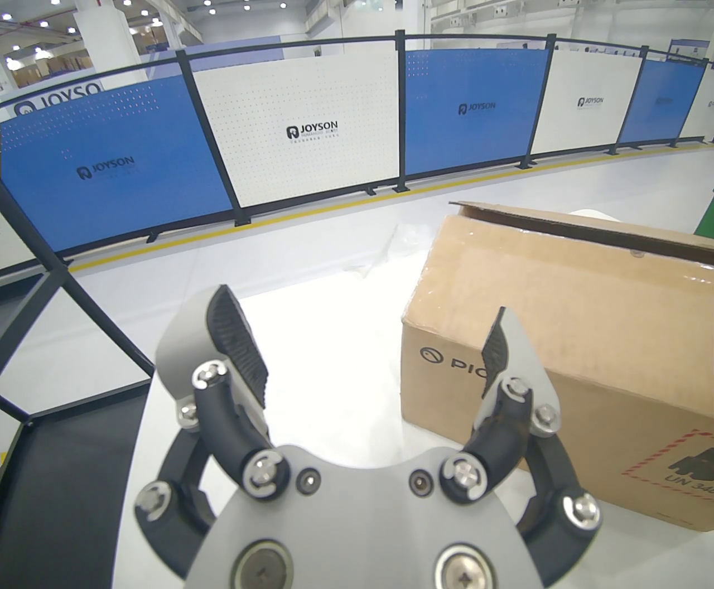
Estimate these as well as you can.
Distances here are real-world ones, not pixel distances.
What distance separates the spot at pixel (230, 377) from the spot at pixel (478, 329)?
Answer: 16.1 centimeters
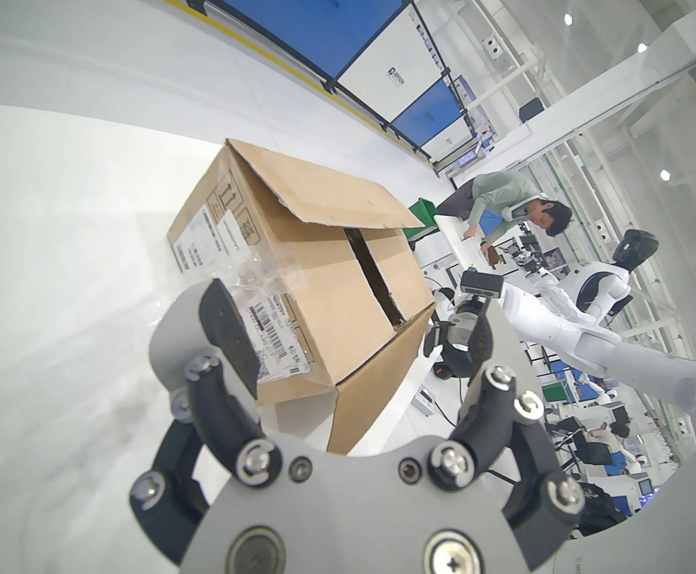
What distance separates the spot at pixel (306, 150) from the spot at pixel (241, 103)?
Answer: 53.5 centimeters
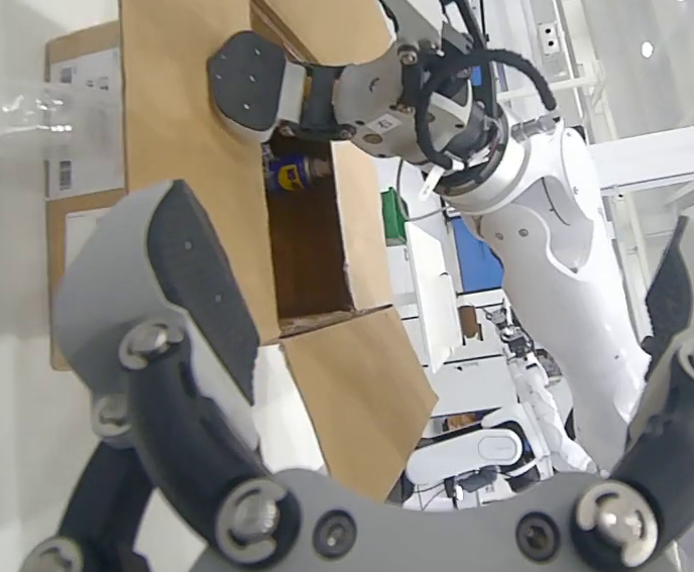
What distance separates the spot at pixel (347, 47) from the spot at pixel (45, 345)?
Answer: 35.2 centimeters
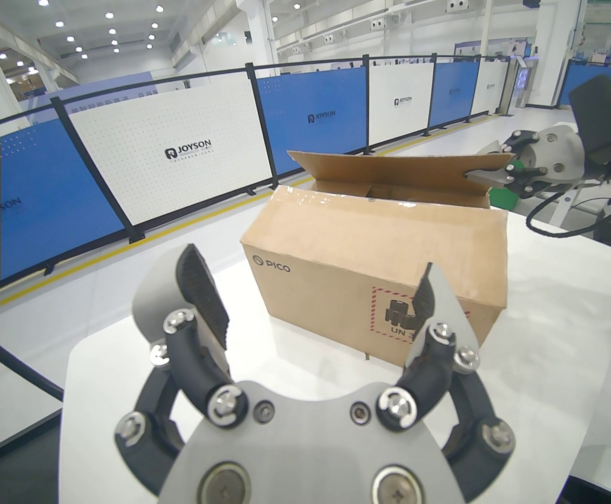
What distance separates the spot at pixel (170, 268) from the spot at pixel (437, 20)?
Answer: 692.7 centimeters
